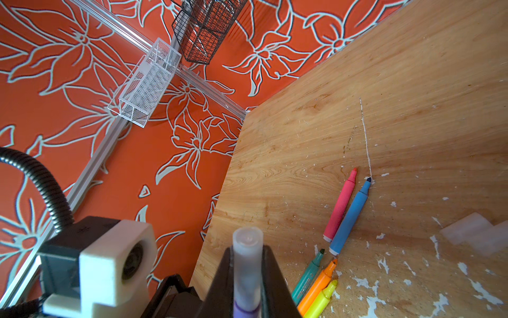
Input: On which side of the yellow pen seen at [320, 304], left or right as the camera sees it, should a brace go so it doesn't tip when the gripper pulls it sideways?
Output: left
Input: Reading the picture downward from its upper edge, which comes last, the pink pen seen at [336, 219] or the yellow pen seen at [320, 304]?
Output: the yellow pen
